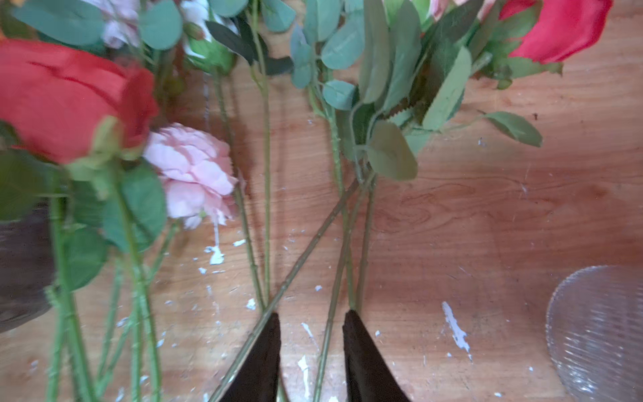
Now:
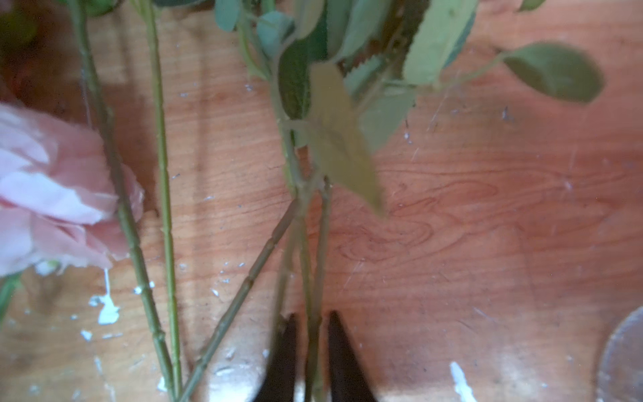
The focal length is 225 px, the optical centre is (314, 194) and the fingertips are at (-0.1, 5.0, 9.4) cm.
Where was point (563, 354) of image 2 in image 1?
[521, 300]
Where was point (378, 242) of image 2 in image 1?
[393, 221]
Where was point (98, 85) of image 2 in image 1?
[226, 118]
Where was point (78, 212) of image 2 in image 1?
[223, 186]
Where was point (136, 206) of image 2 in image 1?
[242, 190]
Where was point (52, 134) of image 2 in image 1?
[215, 143]
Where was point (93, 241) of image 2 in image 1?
[223, 206]
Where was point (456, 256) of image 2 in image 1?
[446, 231]
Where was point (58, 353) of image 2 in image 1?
[184, 281]
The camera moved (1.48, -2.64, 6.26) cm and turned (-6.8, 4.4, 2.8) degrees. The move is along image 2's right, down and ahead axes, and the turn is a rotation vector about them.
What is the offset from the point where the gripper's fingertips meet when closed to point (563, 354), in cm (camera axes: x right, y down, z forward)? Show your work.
In image 1: (521, 300)
Lens distortion: small
Without the rotation = (521, 300) rotated by (6.8, -4.4, -2.8) degrees = (487, 255)
Shift in y = 255 - 354 = -99 px
Pixels from centre = 255 - 194 = 61 px
Depth = (focal length · move down - pixels from centre · move ahead) / shift = (225 · (-2.64) - 61 · 6.26) / (-99) = (-594 - 381.86) / (-99) = -975.86 / (-99) = 9.9 cm
Right of the camera ≈ 10.9 cm
Down from the camera ≈ 6.6 cm
Offset = (right, down, depth) - fingertips = (10.9, 6.6, 9.9) - (-0.1, 5.0, 9.4) = (11.0, 1.6, 0.5) cm
Between the fingers? no
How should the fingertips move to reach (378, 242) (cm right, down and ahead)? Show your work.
In image 1: (393, 221)
Lens distortion: small
Without the rotation = (393, 221) rotated by (6.8, -4.4, -2.8) degrees = (374, 190)
Shift in y = 190 - 242 = -52 px
Pixels from centre = 190 - 194 = -4 px
Depth = (focal length · move down - pixels from centre · move ahead) / shift = (225 · (-2.64) - (-4) · 6.26) / (-52) = (-594 - (-25.04)) / (-52) = -568.96 / (-52) = 10.9 cm
Right of the camera = (x - centre x) · depth / focal length = (378 - 314) · 10.9 / 225 = 3.1 cm
Down from the camera = (y - centre y) · depth / focal length = (242 - 194) · 10.9 / 225 = 2.3 cm
Offset = (right, down, depth) - fingertips = (3.1, 2.3, 10.9) - (-0.1, 5.0, 9.4) = (3.2, -2.7, 1.5) cm
Between the fingers? no
